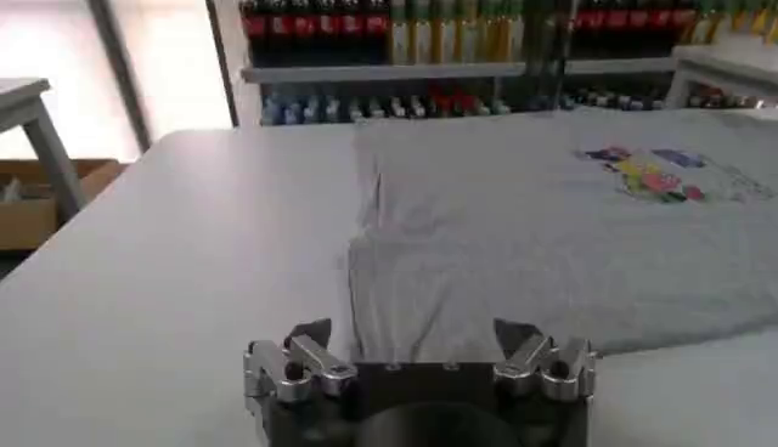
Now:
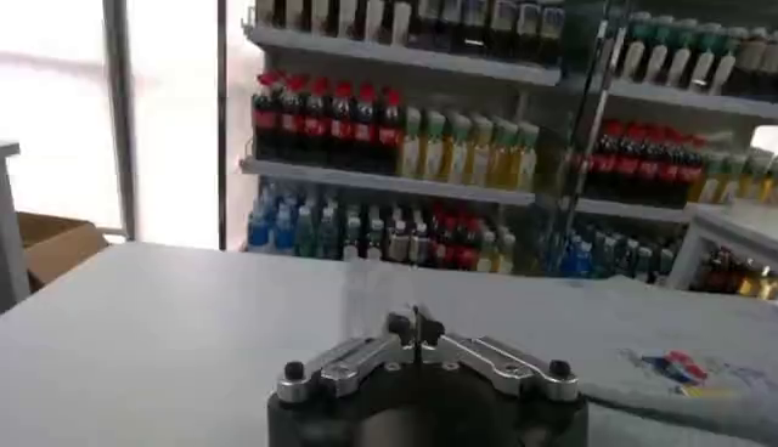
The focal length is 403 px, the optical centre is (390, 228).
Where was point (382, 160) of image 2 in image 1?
[373, 51]
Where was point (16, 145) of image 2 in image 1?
[45, 81]
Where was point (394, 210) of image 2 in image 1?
[393, 99]
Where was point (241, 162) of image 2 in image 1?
[242, 72]
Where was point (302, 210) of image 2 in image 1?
[306, 112]
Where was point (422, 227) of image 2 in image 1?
[421, 111]
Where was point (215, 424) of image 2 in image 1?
[285, 209]
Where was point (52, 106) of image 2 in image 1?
[44, 48]
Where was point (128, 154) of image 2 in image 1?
[130, 87]
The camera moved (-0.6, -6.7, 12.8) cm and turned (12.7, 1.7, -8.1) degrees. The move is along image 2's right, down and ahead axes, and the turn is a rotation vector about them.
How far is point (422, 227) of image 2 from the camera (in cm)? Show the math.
Same point in image 1: (421, 111)
Lens distortion: small
Without the rotation = (421, 111) rotated by (-12.7, -1.7, 8.1) degrees = (417, 208)
Disparity in y = 208 - 227 = -19 px
Pixels from centre = 208 - 228 = -20 px
Depth = (focal length * move down - pixels from centre * move ahead) / disparity = (403 * (-6.7) - (-20) * 12.8) / (-19) = (-2700.1 - (-256)) / (-19) = -2444.1 / (-19) = 128.6 cm
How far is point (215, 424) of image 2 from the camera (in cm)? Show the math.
Same point in image 1: (285, 209)
Lens distortion: small
Without the rotation = (285, 209) rotated by (-12.7, -1.7, 8.1) degrees = (268, 283)
Disparity in y = 283 - 424 = -141 px
Pixels from centre = 283 - 228 = 55 px
Depth = (focal length * move down - pixels from centre * move ahead) / disparity = (403 * (-6.7) - 55 * 12.8) / (-141) = (-2700.1 - 704) / (-141) = -3404.1 / (-141) = 24.1 cm
